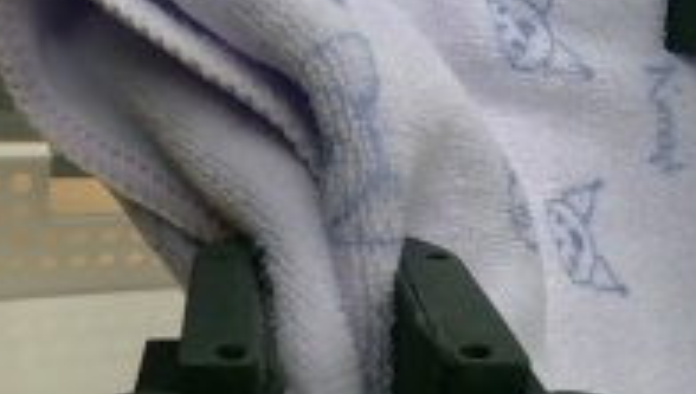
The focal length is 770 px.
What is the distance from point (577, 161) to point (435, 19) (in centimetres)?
4.6

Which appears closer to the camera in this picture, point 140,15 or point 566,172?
point 140,15

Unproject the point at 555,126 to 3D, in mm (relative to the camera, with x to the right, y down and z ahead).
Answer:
(47, -16, 187)

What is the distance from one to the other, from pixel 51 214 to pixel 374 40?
0.288 metres

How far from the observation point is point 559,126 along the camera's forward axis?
187 mm

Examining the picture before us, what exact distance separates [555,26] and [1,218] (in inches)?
10.12

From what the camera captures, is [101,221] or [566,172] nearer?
[566,172]

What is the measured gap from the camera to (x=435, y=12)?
0.579 feet

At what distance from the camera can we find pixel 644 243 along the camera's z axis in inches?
7.40

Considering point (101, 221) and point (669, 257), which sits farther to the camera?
point (101, 221)

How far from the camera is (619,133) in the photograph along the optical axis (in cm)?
19.1

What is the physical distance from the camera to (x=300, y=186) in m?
0.098

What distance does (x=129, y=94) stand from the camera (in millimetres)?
105

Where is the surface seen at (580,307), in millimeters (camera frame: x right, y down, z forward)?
(51, 25, 179)

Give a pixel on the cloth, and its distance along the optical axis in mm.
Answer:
[481,58], 180 mm

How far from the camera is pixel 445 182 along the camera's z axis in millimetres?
120

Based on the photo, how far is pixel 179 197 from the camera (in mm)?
107
